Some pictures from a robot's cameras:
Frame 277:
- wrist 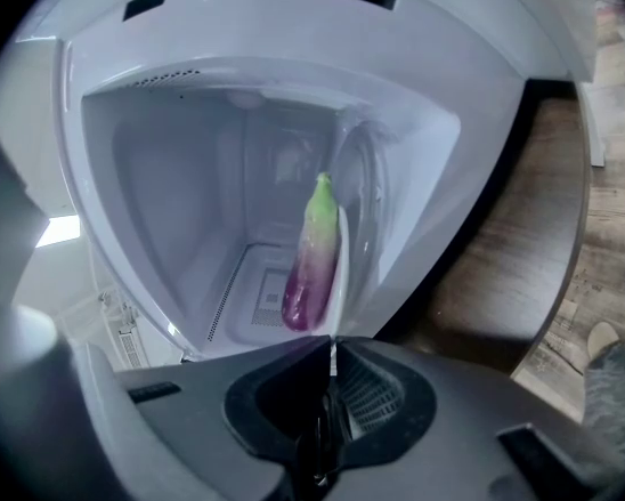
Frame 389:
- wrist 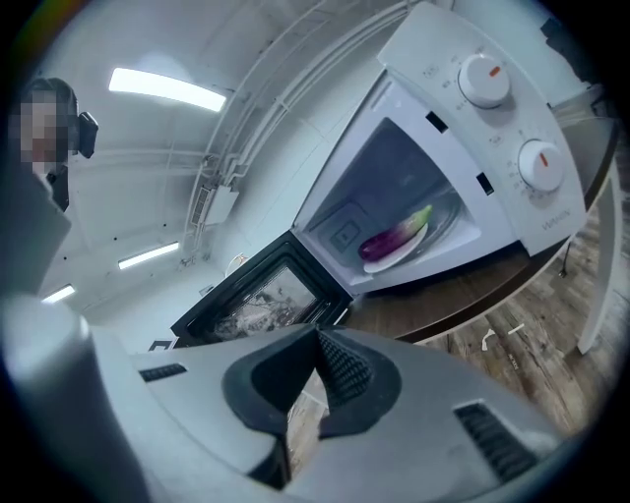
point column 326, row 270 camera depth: 13.8 inches.
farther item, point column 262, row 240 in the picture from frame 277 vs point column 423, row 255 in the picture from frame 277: Point column 262, row 240 in the picture from frame 277.
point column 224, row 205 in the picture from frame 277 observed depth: 10.7 inches.
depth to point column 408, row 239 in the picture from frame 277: 3.1 inches.
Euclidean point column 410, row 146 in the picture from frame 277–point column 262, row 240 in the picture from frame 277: 14.2 inches.
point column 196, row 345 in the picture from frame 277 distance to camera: 7.5 inches.
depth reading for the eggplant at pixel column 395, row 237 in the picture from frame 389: 9.8 inches.
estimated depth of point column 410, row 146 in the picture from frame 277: 3.1 inches.
